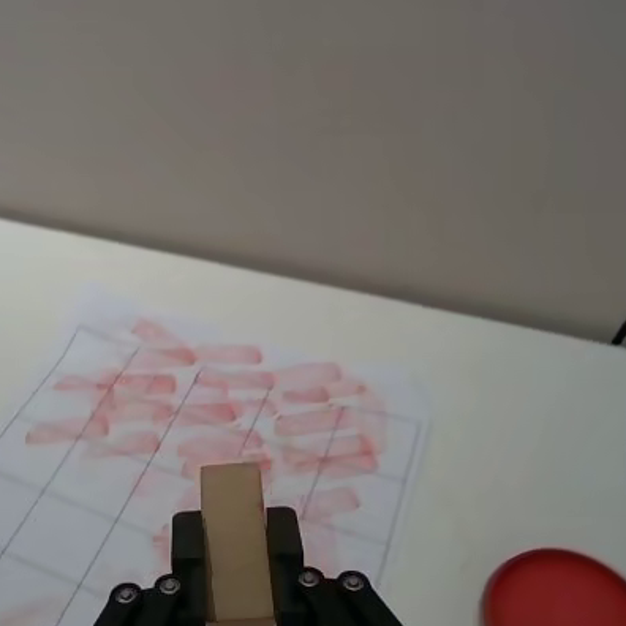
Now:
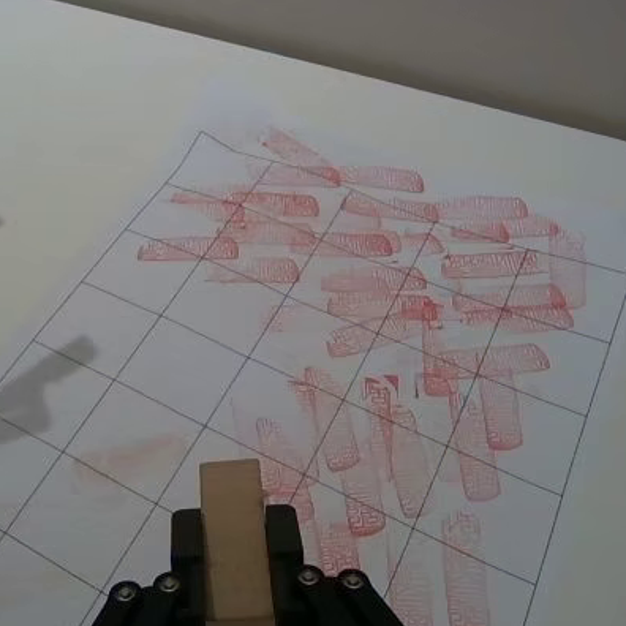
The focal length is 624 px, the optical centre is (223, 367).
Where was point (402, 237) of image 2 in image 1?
[244, 404]
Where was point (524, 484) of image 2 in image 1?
hidden
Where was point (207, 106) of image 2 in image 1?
[86, 302]
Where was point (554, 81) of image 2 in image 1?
[364, 261]
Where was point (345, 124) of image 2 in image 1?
[198, 309]
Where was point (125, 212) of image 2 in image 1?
[16, 400]
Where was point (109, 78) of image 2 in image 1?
[6, 282]
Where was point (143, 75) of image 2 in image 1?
[33, 277]
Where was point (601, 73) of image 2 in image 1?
[396, 255]
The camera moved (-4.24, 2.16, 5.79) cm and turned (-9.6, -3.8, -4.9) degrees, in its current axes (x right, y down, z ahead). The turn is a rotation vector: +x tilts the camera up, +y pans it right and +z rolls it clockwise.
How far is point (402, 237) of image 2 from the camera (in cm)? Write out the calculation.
Same point in image 1: (244, 404)
Lens distortion: small
Corrected for the turn = (244, 404) rotated by (9.6, 3.8, 4.9) degrees = (287, 303)
Shift in x = 287 - 402 = -115 px
Pixels from centre = 287 - 223 = 64 px
Depth = (focal length * move right - pixels from centre * move ahead) / shift = (624 * (-4.24) - 64 * 5.79) / (-115) = (-2645.76 - 370.56) / (-115) = -3016.32 / (-115) = 26.2 cm
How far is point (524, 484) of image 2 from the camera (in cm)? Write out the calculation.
Same point in image 1: hidden, so can't triangulate
Depth: about 20.5 cm
